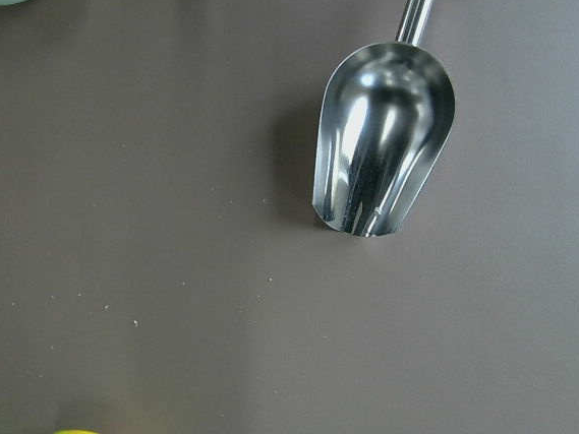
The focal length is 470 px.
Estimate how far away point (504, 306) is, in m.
0.369
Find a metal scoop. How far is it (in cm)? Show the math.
Location: (381, 149)
Edge pixels: (331, 76), (454, 101)
Size in the image = √((454 - 331)² + (101 - 76)²) = 126 px
Actual size ≈ 9.1 cm
Depth = focal length × actual size / size in the image = 470 × 9.1 / 126 = 33.9 cm
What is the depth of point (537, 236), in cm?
37.3
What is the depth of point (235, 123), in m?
0.390
